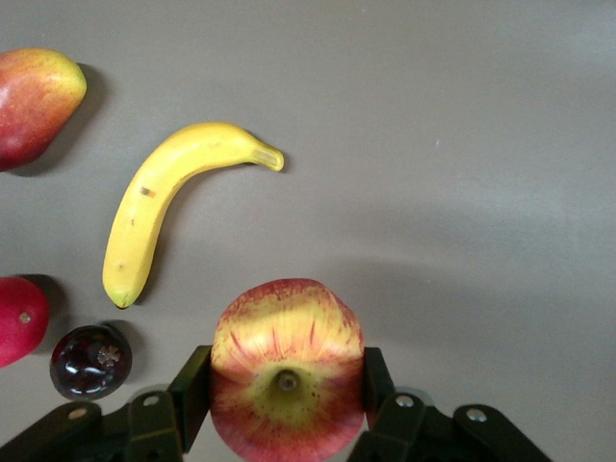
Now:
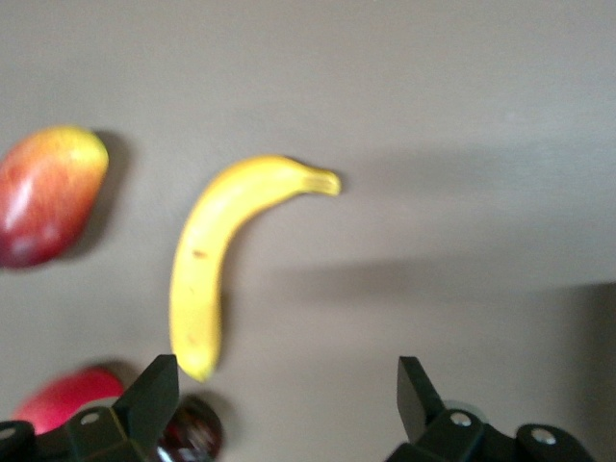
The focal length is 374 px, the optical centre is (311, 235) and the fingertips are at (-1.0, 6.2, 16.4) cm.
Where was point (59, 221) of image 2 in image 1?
[25, 131]
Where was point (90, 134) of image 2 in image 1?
[75, 63]
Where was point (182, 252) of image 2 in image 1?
[132, 188]
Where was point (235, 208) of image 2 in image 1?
[188, 160]
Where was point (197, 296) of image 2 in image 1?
[136, 229]
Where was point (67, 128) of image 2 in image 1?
[54, 52]
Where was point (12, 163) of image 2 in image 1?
out of view
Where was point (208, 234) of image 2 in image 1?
[159, 177]
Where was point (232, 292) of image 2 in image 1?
[169, 236]
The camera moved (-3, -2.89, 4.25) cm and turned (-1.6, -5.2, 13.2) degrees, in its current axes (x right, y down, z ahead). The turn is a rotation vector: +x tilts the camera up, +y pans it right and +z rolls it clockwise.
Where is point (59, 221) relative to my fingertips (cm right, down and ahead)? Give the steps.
Same point in image 1: (25, 131)
Lens distortion: small
Without the rotation = (25, 131) rotated by (1.6, 5.2, -13.2) degrees = (58, 187)
Parallax in y = 187 - 221 = -34 px
Pixels from centre = 187 - 235 = -48 px
Depth = (focal length × move down - pixels from centre × move ahead) / parallax = (374 × (-2.89) - (-48) × 4.25) / (-34) = (-1080.86 - (-204)) / (-34) = -876.86 / (-34) = 25.8 cm
Right of the camera ≈ -17.6 cm
Down from the camera ≈ -0.9 cm
From the fingertips = (right, down, depth) - fingertips = (-17.6, -0.9, 25.8) - (-1.0, 6.2, 16.4) = (-16.6, -7.1, 9.4) cm
Between the fingers? no
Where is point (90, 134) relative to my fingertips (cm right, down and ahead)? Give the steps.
Same point in image 1: (75, 63)
Lens distortion: small
Without the rotation = (75, 63) rotated by (1.6, 5.2, -13.2) degrees = (86, 113)
Parallax in y = 113 - 134 = -21 px
Pixels from centre = 113 - 235 = -122 px
Depth = (focal length × move down - pixels from centre × move ahead) / parallax = (374 × (-2.89) - (-122) × 4.25) / (-21) = (-1080.86 - (-518.5)) / (-21) = -562.36 / (-21) = 26.8 cm
Right of the camera ≈ -16.0 cm
Down from the camera ≈ -7.3 cm
From the fingertips = (right, down, depth) - fingertips = (-16.0, -7.3, 26.8) - (-1.0, 6.2, 16.4) = (-15.0, -13.5, 10.4) cm
Between the fingers? no
